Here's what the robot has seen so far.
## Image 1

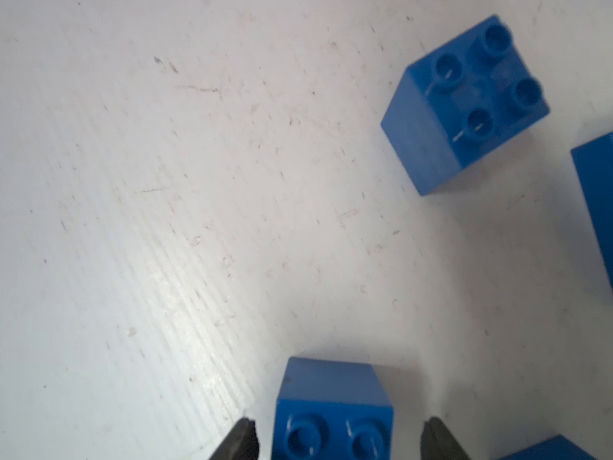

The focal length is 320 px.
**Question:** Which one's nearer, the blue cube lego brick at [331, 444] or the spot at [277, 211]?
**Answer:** the blue cube lego brick at [331, 444]

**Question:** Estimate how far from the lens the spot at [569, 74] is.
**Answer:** roughly 129 millimetres

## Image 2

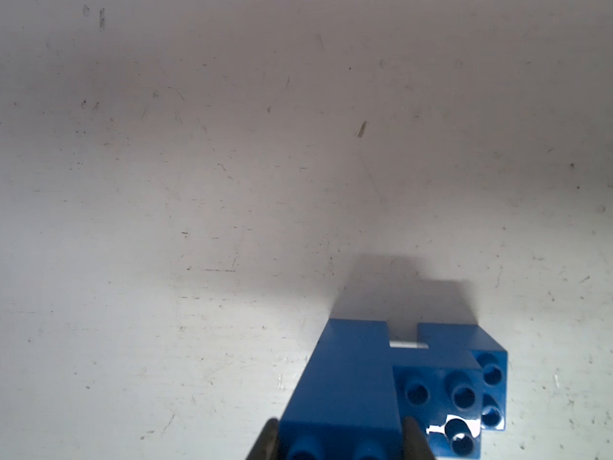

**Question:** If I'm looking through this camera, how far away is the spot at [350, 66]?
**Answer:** roughly 161 millimetres

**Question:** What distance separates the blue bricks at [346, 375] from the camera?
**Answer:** roughly 103 millimetres

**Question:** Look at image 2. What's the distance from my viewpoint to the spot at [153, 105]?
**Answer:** roughly 179 millimetres

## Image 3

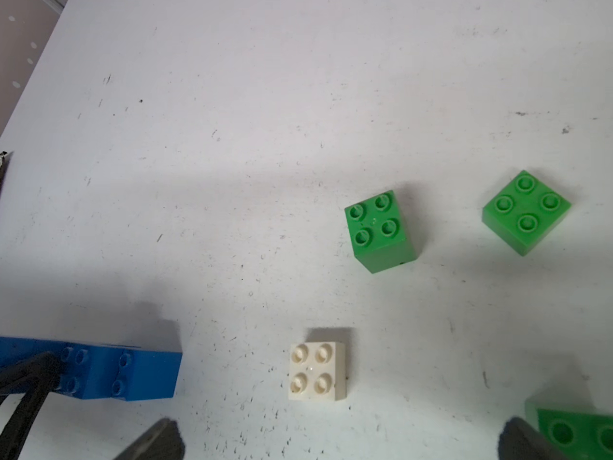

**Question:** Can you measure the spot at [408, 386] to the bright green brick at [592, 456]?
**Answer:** roughly 90 millimetres

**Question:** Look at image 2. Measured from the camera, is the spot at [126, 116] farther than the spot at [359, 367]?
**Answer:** yep

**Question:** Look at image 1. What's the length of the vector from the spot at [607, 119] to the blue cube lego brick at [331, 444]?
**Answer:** roughly 160 millimetres

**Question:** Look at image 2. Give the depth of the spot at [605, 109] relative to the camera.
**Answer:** roughly 141 millimetres

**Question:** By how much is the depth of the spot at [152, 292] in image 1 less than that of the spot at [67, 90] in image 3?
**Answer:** 410 millimetres

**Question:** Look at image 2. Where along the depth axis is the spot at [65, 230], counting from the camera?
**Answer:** roughly 188 millimetres

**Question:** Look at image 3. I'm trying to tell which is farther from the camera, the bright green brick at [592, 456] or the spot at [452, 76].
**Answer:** the spot at [452, 76]

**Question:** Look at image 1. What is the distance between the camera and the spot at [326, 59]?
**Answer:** roughly 131 millimetres

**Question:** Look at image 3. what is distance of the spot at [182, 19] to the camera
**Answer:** roughly 455 millimetres

